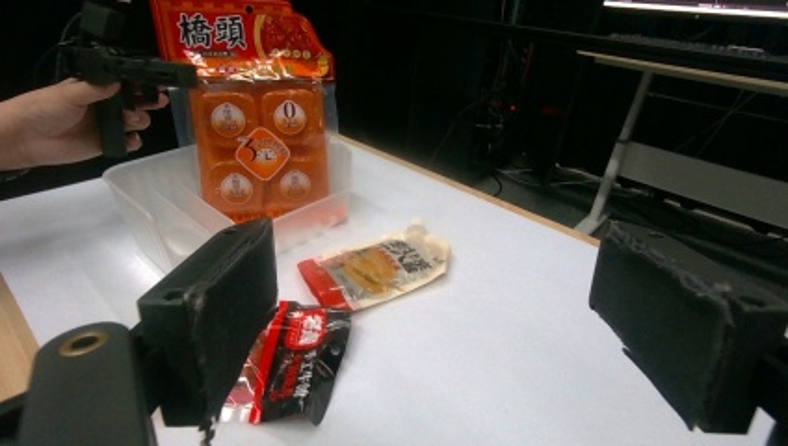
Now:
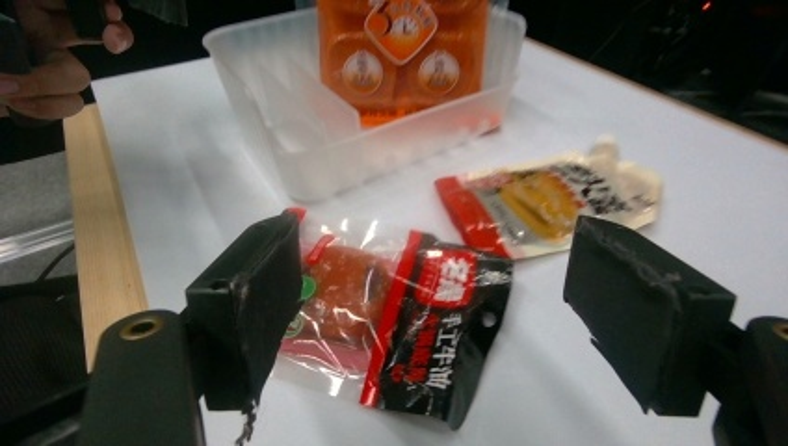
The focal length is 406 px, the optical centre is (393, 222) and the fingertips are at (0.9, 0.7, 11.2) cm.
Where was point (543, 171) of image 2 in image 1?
[374, 248]
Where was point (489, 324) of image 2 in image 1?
[335, 353]
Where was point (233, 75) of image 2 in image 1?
[128, 198]
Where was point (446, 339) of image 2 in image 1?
[306, 366]
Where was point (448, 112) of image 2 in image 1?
[304, 212]
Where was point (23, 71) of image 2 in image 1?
out of view
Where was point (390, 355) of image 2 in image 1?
[269, 385]
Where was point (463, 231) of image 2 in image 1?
[318, 296]
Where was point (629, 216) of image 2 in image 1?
[430, 272]
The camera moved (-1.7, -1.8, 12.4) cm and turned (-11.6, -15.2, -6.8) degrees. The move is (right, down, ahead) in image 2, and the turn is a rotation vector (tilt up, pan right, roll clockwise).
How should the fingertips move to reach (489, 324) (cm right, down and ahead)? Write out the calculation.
In image 1: (335, 353)
Lens distortion: small
Corrected for the turn = (335, 353) rotated by (11.6, 15.2, 6.8) degrees = (434, 265)
Disparity in y = 265 − 324 = -59 px
Pixels from centre = 265 − 222 = 43 px
Depth = (focal length × move down − pixels from centre × move ahead) ÷ disparity = (406 × (-1.8) − 43 × 12.4) ÷ (-59) = (-730.8 − 533.2) ÷ (-59) = -1264 ÷ (-59) = 21.4 cm
Right of the camera = (x − centre x) × depth ÷ focal length = (489 − 393) × 21.4 ÷ 406 = 5.1 cm
Down from the camera = (y − centre y) × depth ÷ focal length = (324 − 222) × 21.4 ÷ 406 = 5.4 cm
From the fingertips = (right, down, depth) − fingertips = (5.1, 5.4, 21.4) − (0.9, 0.7, 11.2) = (4.2, 4.7, 10.2) cm
Between the fingers? no
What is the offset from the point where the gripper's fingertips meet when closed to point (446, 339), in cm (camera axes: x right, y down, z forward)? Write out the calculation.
In image 1: (306, 366)
Lens distortion: small
Corrected for the turn = (306, 366) rotated by (11.6, 15.2, 6.8) degrees = (406, 272)
Disparity in y = 272 − 339 = -67 px
Pixels from centre = 272 − 222 = 50 px
Depth = (focal length × move down − pixels from centre × move ahead) ÷ disparity = (406 × (-1.8) − 50 × 12.4) ÷ (-67) = (-730.8 − 620) ÷ (-67) = -1350.8 ÷ (-67) = 20.2 cm
Right of the camera = (x − centre x) × depth ÷ focal length = (446 − 393) × 20.2 ÷ 406 = 2.6 cm
Down from the camera = (y − centre y) × depth ÷ focal length = (339 − 222) × 20.2 ÷ 406 = 5.8 cm
From the fingertips = (right, down, depth) − fingertips = (2.6, 5.8, 20.2) − (0.9, 0.7, 11.2) = (1.7, 5.1, 9.0) cm
Between the fingers? no
